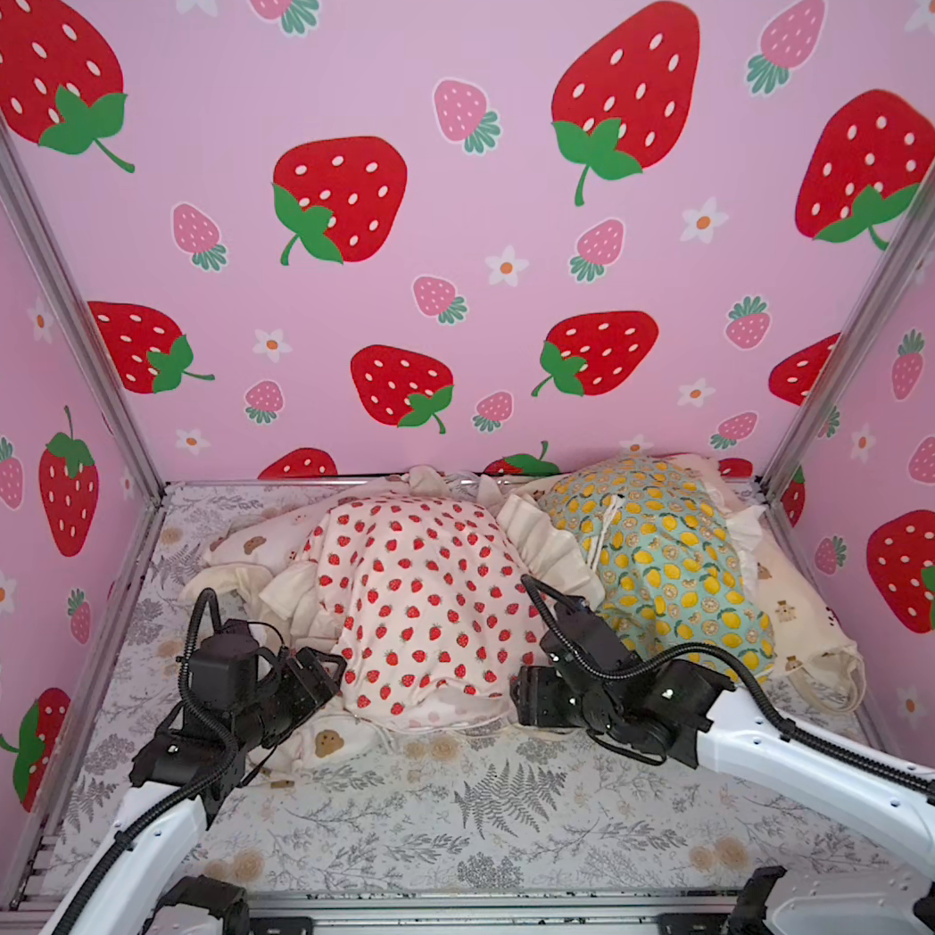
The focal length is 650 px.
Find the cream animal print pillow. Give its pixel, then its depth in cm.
(812, 646), 93.3 cm
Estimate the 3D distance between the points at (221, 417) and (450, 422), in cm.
41.3
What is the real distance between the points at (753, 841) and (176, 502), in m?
1.078
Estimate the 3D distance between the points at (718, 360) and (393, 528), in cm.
63.3
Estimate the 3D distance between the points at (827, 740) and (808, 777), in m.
0.033
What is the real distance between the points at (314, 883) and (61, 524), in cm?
63.5
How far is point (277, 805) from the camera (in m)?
0.867
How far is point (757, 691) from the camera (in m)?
0.538
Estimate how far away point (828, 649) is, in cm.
95.0
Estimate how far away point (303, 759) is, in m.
0.845
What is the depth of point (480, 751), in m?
0.914
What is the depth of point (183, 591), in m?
1.024
